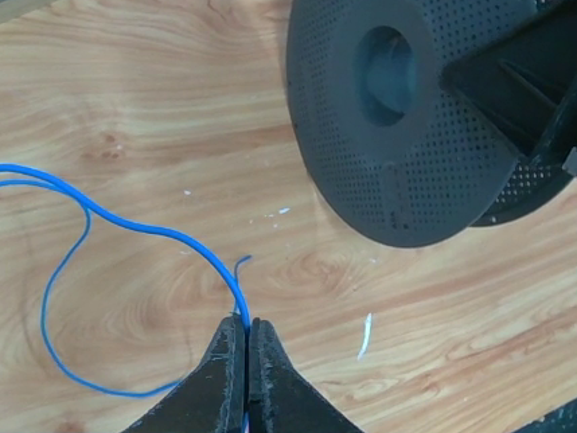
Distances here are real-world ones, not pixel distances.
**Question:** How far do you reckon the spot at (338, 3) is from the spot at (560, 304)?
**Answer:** It's about 0.333 m.

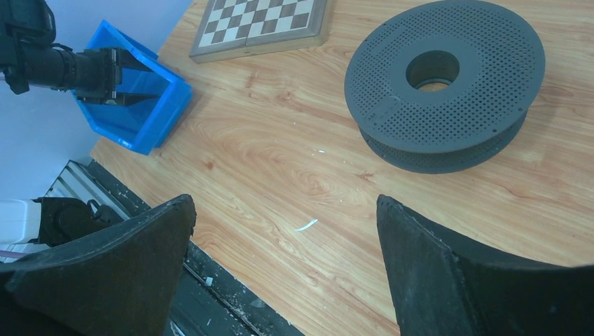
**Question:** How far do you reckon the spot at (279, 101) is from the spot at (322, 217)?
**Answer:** It's about 0.211 m.

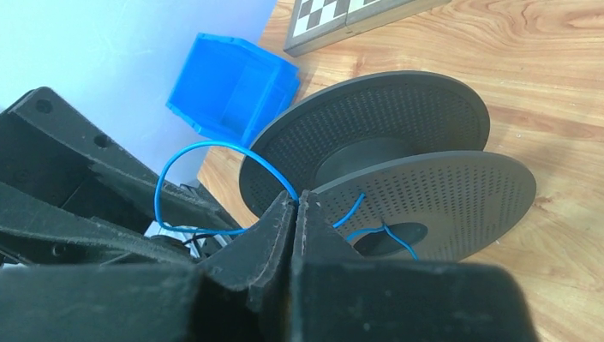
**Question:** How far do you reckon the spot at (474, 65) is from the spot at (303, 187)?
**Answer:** It's about 0.227 m.

